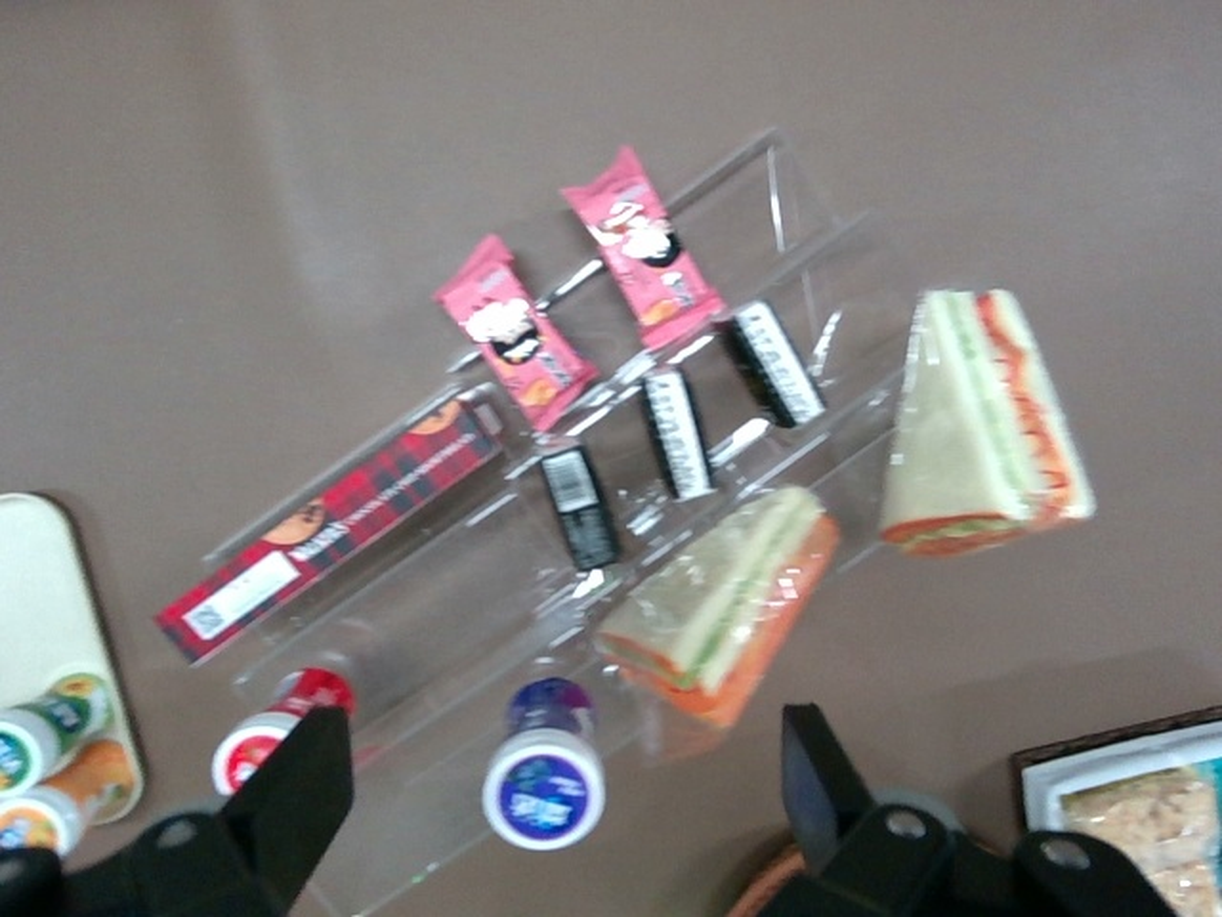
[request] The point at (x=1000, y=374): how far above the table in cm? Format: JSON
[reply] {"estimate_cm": 19.9}
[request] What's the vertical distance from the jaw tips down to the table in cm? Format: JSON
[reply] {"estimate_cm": 41.0}
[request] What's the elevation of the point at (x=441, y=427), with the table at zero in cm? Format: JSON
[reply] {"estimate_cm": 10.9}
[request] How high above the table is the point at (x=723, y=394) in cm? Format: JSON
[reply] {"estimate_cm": 1.6}
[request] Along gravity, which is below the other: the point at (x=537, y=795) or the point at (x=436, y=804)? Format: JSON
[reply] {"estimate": "point at (x=436, y=804)"}
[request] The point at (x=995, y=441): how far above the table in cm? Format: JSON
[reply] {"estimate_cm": 23.0}
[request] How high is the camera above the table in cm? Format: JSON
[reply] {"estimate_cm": 55.8}
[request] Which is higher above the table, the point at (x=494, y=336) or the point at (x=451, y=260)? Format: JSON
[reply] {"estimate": "point at (x=494, y=336)"}
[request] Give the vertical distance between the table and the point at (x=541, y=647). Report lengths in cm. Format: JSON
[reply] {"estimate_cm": 1.7}
